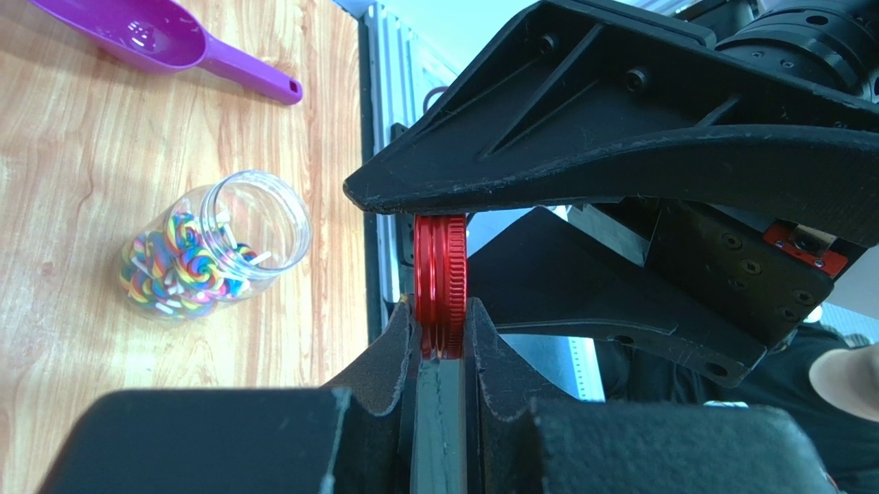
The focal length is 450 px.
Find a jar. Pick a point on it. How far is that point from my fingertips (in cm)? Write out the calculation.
Where the fingertips would meet: pixel (443, 308), depth: about 14.9 cm
Jar: pixel (211, 252), depth: about 26.9 cm
Forward = object depth - fingertip depth = 26.9 - 14.9 = 12.0 cm
Right of the fingertips: about -14.1 cm
Down from the fingertips: about -1.8 cm
Total distance = sqrt(forward^2 + right^2 + down^2) = sqrt(12.0^2 + (-14.1)^2 + (-1.8)^2) = 18.6 cm
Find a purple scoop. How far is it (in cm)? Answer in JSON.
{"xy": [147, 31], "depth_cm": 34.4}
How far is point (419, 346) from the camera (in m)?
0.097
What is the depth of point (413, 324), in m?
0.114
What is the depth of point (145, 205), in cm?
32.4
